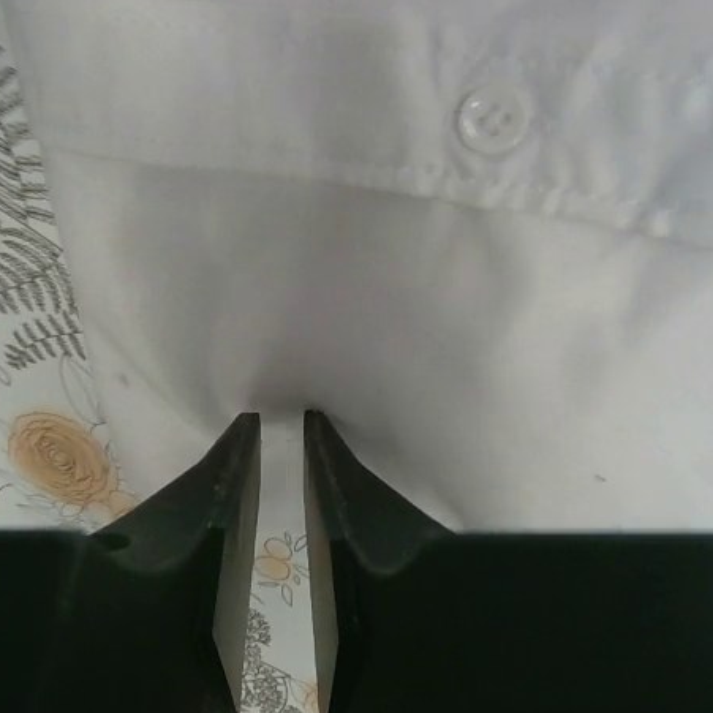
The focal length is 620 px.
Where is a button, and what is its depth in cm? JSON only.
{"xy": [492, 120], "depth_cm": 10.8}
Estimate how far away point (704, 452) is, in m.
0.121
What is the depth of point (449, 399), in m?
0.138
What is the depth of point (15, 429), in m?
0.208
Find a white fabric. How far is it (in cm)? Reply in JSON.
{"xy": [544, 329], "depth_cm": 11.9}
